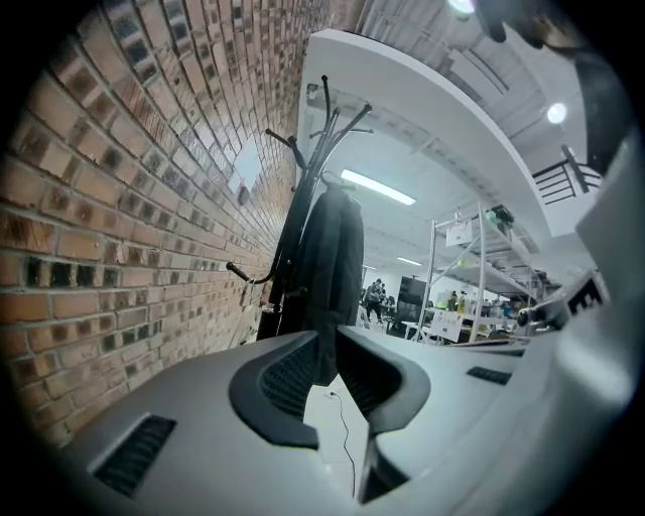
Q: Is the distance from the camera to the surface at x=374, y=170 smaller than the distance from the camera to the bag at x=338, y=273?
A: Nope.
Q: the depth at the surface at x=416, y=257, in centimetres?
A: Close to 405.5 centimetres.
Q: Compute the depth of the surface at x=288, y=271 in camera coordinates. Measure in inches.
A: Looks like 13.4 inches.
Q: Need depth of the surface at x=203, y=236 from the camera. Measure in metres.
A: Depth: 0.536 metres.
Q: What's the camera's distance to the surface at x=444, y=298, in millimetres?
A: 1204 millimetres, roughly.
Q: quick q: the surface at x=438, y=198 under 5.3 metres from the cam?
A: Yep.
